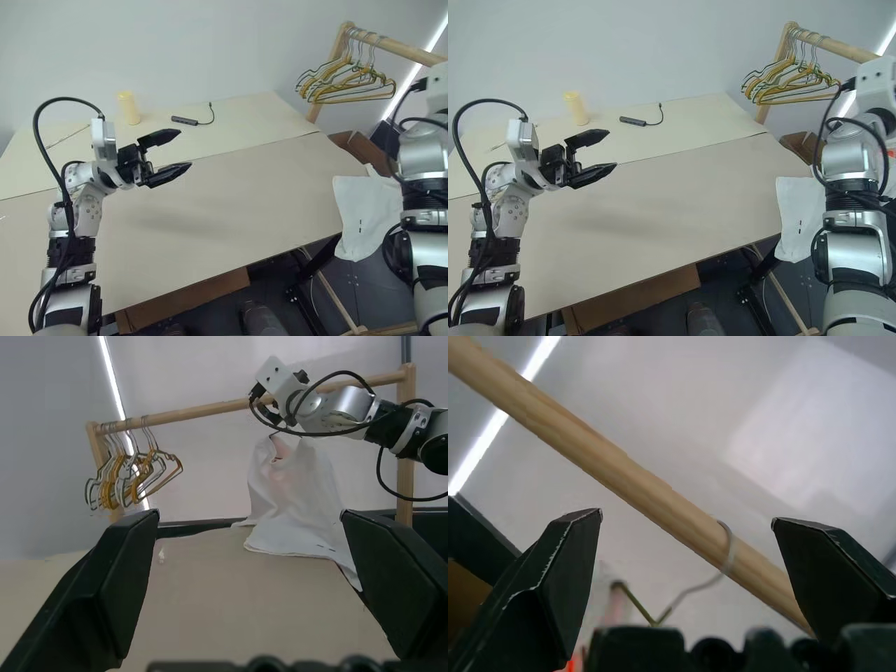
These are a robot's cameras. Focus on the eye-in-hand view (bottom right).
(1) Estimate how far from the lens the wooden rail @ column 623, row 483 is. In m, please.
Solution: ~0.122 m.
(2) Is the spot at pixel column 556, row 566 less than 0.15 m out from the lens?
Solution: Yes.
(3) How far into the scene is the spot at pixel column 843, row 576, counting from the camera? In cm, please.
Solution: ~6.7 cm.
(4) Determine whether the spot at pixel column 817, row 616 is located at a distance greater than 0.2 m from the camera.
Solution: No.
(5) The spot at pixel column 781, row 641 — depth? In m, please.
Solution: ~0.059 m.
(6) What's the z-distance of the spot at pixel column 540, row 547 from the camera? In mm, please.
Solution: ~68 mm.
